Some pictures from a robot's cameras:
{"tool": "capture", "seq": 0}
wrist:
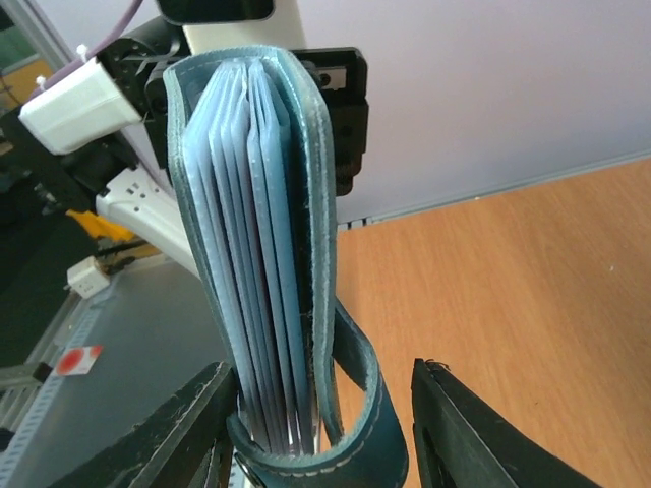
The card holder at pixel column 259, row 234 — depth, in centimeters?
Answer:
7.0 cm.
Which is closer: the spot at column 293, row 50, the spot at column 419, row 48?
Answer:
The spot at column 293, row 50.
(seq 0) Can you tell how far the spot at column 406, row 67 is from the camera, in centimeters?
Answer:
62.0 cm.
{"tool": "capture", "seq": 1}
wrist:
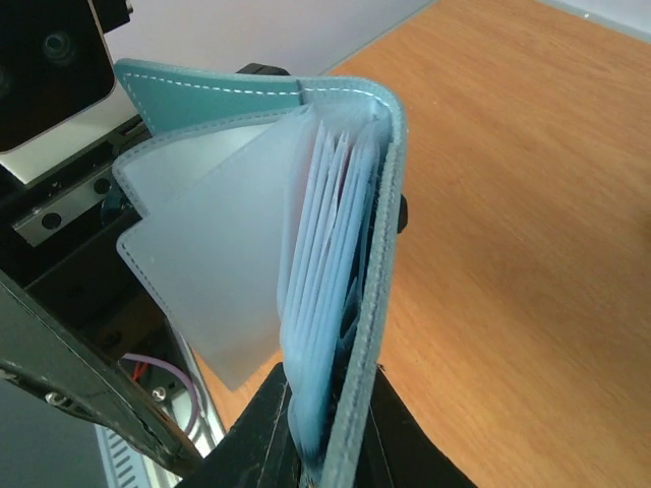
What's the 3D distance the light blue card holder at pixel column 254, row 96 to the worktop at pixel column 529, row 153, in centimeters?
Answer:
46.6 cm.
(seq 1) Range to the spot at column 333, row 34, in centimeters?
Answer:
70.2 cm.
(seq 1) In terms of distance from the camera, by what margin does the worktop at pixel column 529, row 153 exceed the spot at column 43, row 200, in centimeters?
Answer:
34.8 cm.
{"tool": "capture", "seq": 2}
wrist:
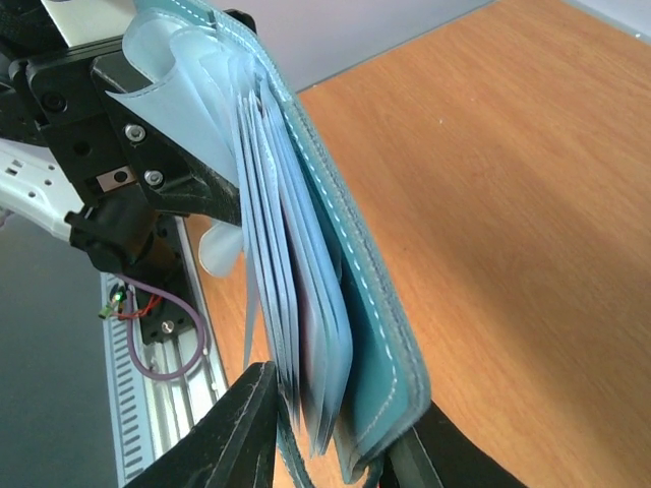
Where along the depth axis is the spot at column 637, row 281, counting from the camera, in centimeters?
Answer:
39.0 cm.
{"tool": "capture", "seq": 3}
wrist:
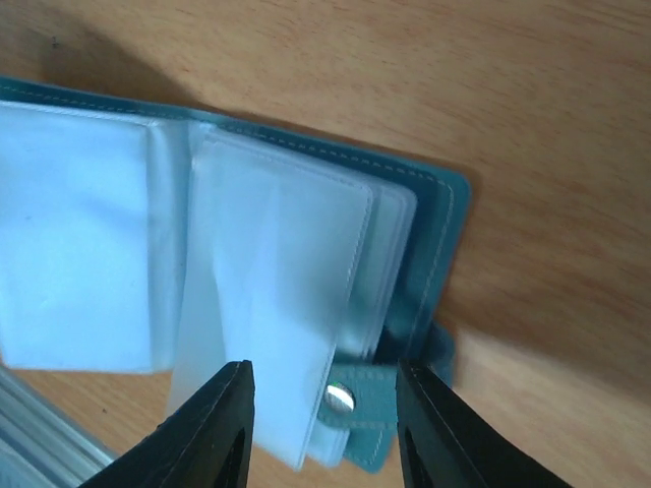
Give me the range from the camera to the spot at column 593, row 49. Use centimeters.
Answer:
7.6 cm.
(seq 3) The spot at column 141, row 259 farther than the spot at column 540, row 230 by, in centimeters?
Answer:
3.6 cm.
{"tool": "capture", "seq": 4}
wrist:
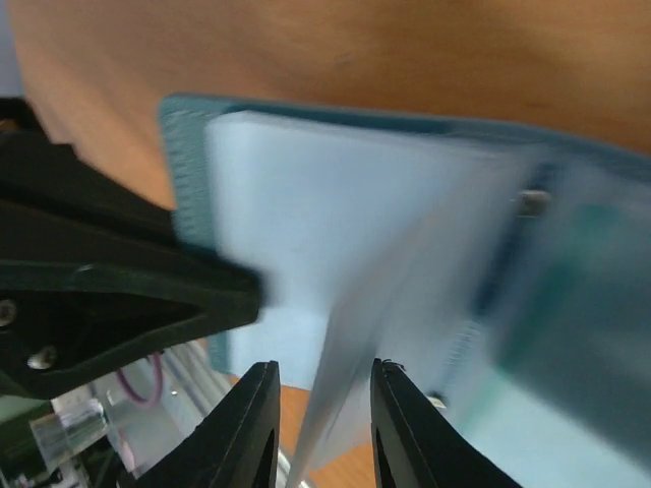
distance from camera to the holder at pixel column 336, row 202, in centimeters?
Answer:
8.4 cm.
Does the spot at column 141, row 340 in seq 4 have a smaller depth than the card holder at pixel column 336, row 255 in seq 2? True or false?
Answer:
False.
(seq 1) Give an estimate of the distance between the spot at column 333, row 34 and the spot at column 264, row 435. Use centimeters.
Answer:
75.3 cm.
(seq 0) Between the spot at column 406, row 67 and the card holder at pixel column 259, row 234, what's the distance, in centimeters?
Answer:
62.8 cm.
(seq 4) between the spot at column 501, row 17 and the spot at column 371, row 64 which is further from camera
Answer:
The spot at column 371, row 64.
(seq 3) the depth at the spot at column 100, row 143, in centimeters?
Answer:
11.1 cm.
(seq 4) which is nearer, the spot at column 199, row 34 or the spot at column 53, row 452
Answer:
The spot at column 199, row 34.
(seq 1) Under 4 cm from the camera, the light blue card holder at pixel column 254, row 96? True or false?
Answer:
False.
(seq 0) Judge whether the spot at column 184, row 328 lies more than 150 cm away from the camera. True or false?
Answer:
False.
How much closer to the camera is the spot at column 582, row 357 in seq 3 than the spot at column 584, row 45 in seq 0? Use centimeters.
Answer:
49.6 cm.
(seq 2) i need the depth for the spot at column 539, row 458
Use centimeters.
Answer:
33.1 cm.
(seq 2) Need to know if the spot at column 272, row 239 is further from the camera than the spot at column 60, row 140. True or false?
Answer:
False.
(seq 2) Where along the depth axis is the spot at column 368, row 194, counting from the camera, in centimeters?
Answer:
52.5 cm.
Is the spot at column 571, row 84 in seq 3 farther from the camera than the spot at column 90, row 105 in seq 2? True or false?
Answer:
False.
